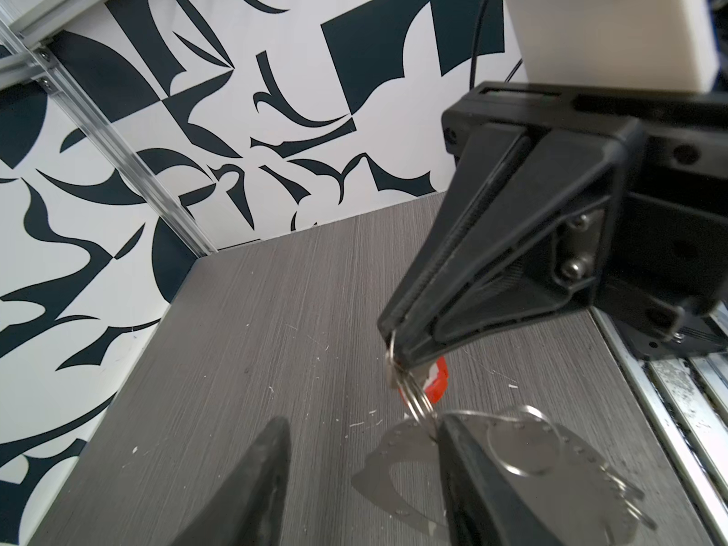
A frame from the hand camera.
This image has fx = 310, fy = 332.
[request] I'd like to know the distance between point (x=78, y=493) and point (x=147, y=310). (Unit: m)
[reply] 0.295 metres.
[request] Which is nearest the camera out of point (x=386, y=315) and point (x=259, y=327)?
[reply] Point (x=386, y=315).
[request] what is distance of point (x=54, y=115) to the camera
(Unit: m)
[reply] 0.521 metres.
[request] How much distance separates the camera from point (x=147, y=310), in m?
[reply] 0.614 metres.
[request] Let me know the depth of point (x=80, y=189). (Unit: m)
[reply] 0.539 metres.
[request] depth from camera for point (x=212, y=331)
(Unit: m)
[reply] 0.535 metres.
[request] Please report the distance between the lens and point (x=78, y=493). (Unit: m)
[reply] 0.411 metres.
